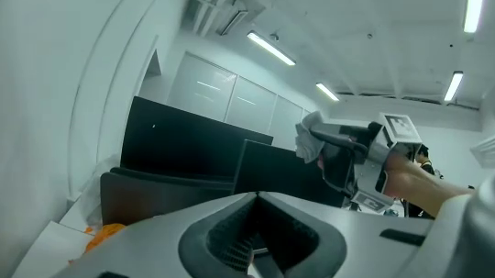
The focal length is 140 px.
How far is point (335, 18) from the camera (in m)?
1.995
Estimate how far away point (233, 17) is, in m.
2.094
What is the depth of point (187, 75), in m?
2.410
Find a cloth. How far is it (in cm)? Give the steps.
Pixel: (308, 145)
Opposite edges: (307, 115), (311, 161)
Apparent size = √((311 − 307)² + (161 − 115)²) = 46 px
Actual size ≈ 9.3 cm
Depth = focal length × actual size ÷ apparent size = 140 × 9.3 ÷ 46 = 28.3 cm
